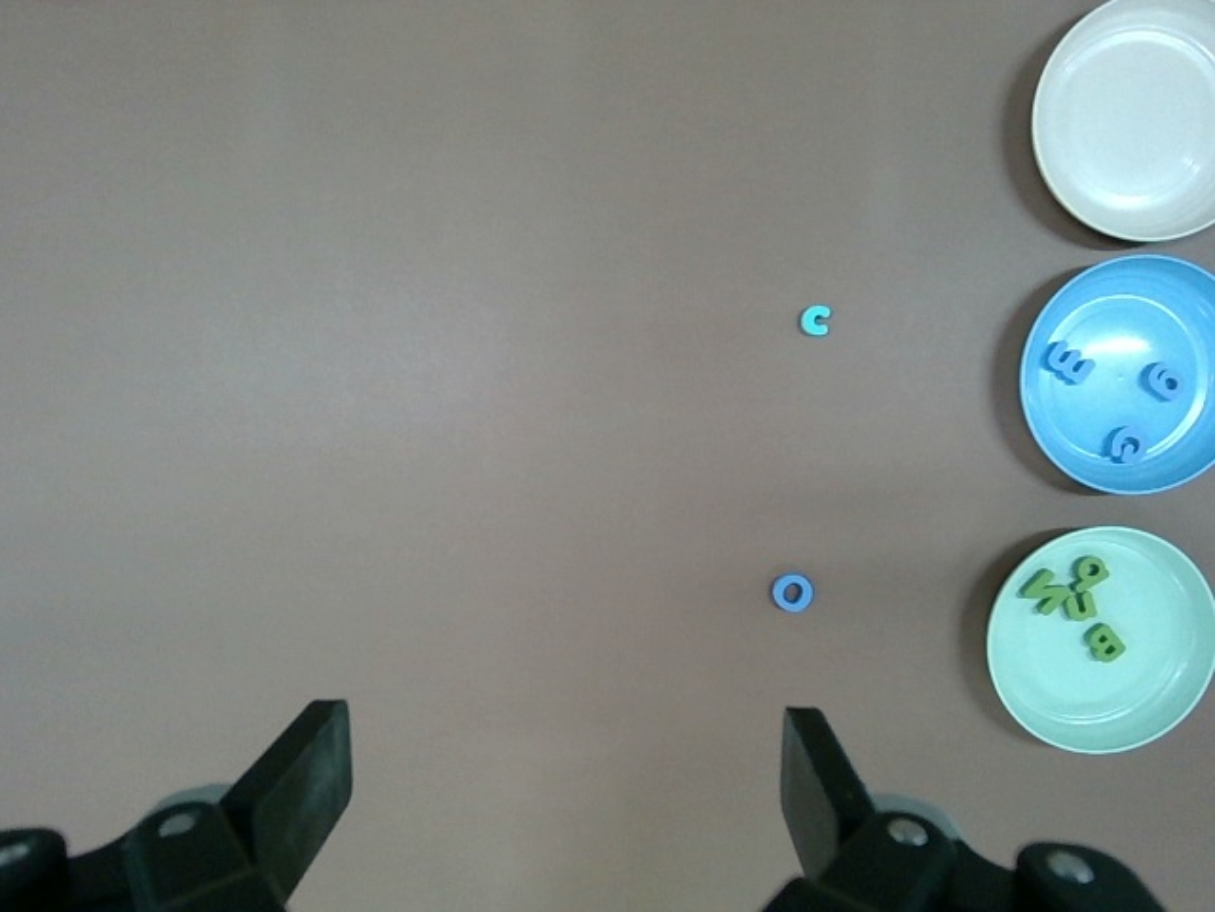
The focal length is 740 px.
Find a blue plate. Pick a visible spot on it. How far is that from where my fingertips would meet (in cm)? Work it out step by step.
Where the fingertips would meet: pixel (567, 742), depth ≈ 16.4 cm
Blue plate: pixel (1115, 361), depth ≈ 62.3 cm
Forward = object depth - fingertip depth = 62.3 - 16.4 = 45.9 cm
Right of the fingertips ≈ 43.9 cm
Down from the fingertips ≈ -15.0 cm
Straight-line distance = √(forward² + right² + down²) = √(45.9² + 43.9² + (-15.0)²) = 65.3 cm
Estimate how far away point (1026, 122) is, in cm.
61.7
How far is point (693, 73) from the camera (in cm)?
61.2
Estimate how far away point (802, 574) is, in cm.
64.4
